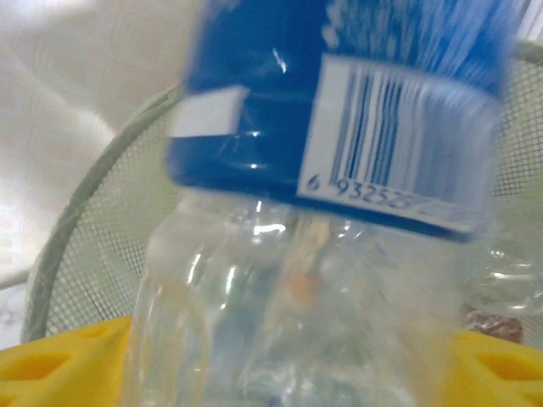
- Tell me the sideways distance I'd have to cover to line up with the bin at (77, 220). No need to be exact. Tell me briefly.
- Taken left-right from the claw, the bin at (77, 220) is located 4 in left.
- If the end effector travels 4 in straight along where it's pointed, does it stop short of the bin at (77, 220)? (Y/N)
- N
